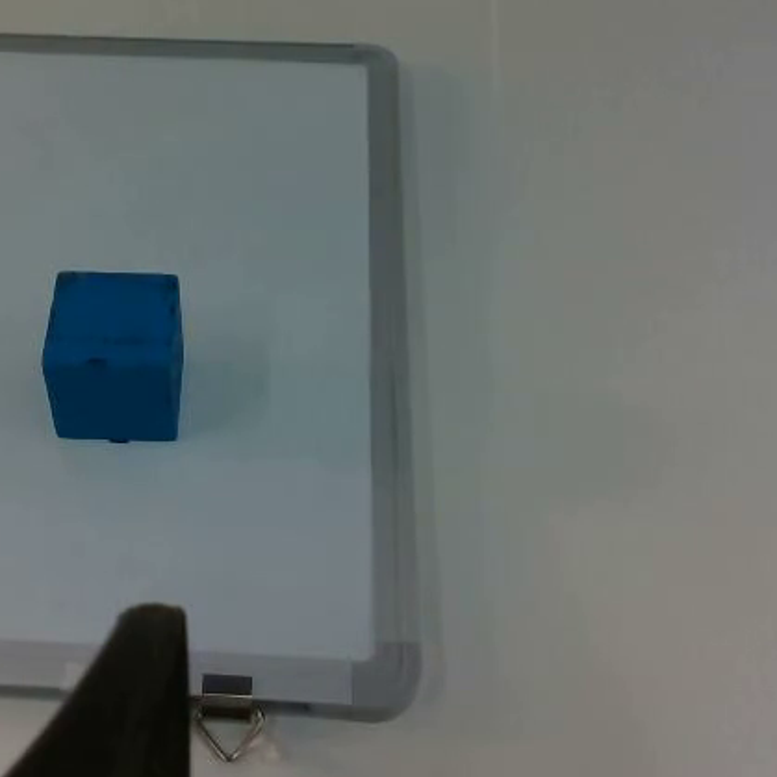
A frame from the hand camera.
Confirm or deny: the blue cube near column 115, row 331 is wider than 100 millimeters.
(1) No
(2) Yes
1
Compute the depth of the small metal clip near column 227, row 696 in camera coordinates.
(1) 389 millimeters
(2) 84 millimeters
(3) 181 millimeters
1
